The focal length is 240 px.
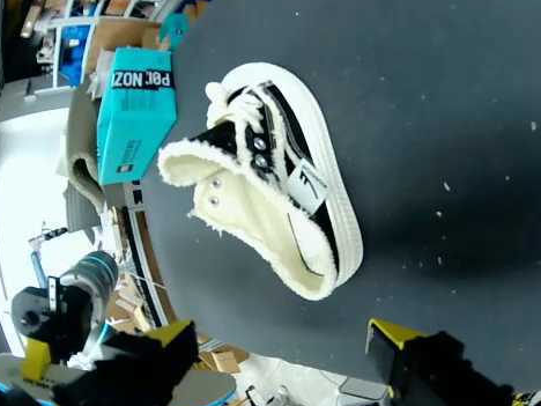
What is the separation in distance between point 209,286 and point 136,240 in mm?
1032

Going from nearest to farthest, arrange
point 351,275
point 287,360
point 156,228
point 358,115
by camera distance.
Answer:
point 358,115 → point 351,275 → point 287,360 → point 156,228

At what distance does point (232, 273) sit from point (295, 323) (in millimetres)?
139

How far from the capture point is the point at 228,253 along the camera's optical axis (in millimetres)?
383

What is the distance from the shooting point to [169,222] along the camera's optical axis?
0.565m

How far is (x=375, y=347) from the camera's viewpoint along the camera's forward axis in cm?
8.1

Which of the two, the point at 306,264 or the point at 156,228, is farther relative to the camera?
the point at 156,228

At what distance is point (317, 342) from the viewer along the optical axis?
0.270 m

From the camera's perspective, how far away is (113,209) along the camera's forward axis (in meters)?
1.304

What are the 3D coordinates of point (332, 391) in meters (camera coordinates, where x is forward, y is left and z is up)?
(1.222, -0.409, -1.247)

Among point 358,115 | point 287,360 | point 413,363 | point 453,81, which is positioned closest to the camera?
point 413,363

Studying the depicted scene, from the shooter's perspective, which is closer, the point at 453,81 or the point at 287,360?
the point at 453,81

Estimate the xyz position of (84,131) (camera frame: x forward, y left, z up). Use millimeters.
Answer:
(1389, 1403, 591)

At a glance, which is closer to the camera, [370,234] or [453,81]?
[453,81]

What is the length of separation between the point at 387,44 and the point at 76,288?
45.7 cm

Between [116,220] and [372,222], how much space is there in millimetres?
1474

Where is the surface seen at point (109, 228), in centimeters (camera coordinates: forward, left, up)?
(133.9, 106.5, -13.6)

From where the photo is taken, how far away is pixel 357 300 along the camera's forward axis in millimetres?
222

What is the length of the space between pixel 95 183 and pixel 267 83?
212.9cm

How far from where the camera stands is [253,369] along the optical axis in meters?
1.851

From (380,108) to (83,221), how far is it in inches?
128.76

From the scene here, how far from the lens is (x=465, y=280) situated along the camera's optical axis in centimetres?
14.3

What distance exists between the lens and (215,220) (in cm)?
22.0
